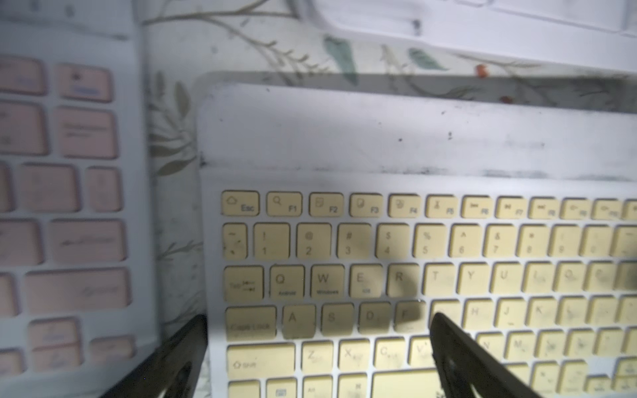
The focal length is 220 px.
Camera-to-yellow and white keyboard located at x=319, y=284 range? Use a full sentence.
The camera is separated from the yellow and white keyboard located at x=319, y=284 by 9.5 cm.

